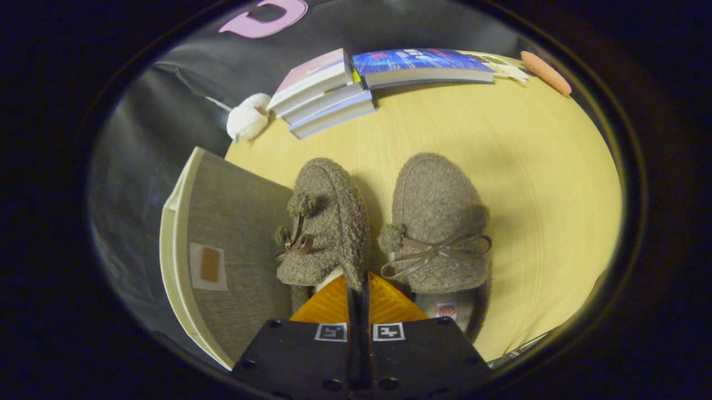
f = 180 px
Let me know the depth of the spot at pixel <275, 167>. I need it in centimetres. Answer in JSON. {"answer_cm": 33.0}
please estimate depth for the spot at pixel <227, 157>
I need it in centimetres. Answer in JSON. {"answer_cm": 50.4}
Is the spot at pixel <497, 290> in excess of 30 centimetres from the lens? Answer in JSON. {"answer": false}
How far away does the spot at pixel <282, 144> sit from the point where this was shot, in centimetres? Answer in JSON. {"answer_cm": 35.8}
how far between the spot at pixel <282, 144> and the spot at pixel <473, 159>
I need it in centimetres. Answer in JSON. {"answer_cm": 36.8}
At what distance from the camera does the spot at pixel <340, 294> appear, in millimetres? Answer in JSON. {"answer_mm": 105}
